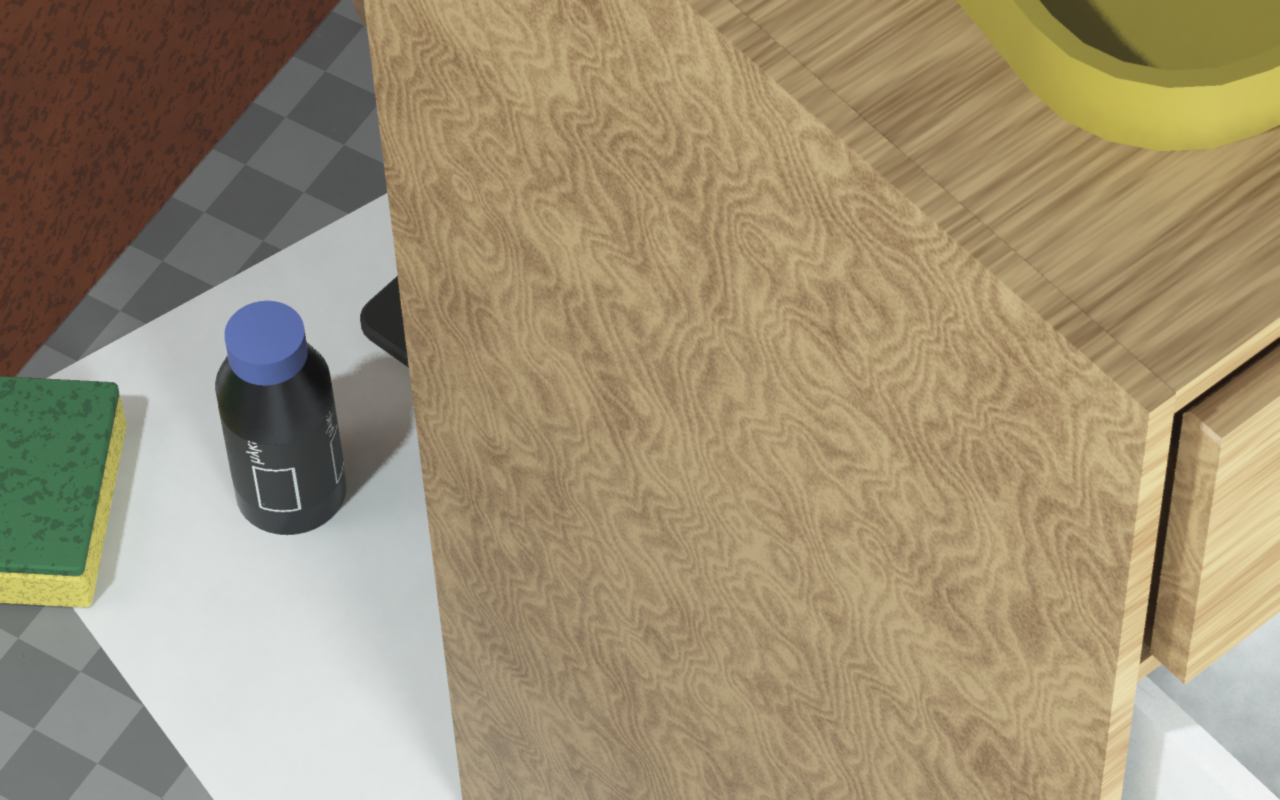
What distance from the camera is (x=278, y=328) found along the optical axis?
4.922ft

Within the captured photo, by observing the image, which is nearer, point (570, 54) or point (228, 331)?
point (570, 54)

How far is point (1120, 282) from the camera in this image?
910 millimetres

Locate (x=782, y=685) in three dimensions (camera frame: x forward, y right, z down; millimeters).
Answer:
(1159, 41, 82)

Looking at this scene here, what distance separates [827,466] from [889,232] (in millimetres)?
119

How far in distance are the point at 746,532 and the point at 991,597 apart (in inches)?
4.86

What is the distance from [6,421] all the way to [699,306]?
0.578 meters

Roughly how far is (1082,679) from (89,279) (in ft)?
3.689

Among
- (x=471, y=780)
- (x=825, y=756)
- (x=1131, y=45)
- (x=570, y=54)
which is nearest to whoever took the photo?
(x=1131, y=45)

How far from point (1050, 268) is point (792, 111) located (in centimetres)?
7.8

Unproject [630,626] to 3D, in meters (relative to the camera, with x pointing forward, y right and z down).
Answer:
(1.235, -0.003, 0.070)

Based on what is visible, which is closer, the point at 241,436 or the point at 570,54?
the point at 570,54

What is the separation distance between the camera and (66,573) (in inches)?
60.27

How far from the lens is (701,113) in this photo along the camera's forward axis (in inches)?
38.98

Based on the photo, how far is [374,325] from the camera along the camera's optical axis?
5.309ft

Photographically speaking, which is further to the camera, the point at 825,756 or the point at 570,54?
the point at 825,756

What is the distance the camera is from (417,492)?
62.18 inches

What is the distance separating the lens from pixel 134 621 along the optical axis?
154.7 cm

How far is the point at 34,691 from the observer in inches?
60.27

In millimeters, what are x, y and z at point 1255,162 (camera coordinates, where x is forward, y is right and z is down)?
(929, 142, -55)

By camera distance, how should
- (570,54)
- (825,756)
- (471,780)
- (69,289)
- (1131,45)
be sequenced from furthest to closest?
(69,289)
(471,780)
(825,756)
(570,54)
(1131,45)

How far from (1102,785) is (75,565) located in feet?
2.003

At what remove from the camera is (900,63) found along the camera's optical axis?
3.117 feet
